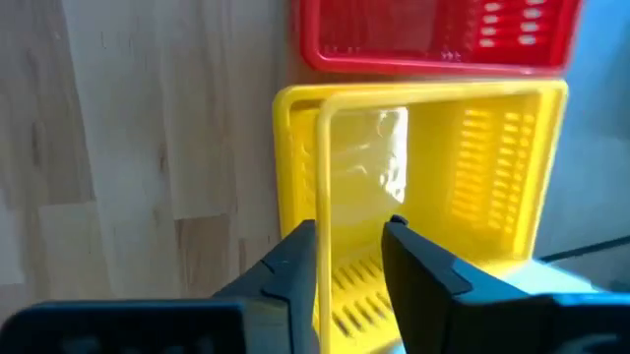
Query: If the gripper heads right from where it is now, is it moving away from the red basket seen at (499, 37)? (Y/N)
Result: N.
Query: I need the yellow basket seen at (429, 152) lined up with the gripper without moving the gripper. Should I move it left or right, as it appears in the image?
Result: left
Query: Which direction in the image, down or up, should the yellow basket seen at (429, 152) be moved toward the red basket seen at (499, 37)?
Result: up
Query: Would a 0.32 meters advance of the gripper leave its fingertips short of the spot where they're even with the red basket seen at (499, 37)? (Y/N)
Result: N.
